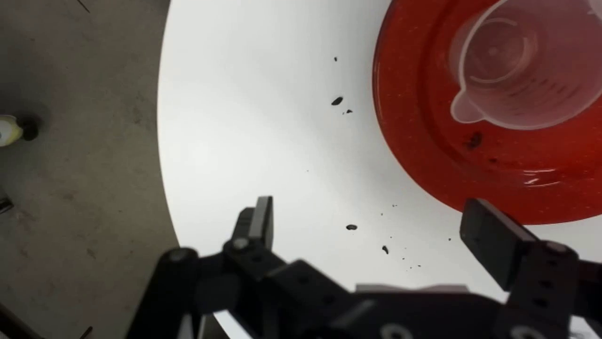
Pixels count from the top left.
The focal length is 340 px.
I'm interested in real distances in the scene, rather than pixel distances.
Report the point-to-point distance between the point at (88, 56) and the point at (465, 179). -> 51.6 inches.
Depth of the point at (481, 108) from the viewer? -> 11.0 inches.
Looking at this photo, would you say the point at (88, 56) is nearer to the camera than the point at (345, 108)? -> No.
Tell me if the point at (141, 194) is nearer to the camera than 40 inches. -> No.
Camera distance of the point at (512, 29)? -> 10.7 inches.
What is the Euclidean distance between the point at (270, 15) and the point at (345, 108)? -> 4.3 inches.
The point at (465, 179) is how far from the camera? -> 12.4 inches.
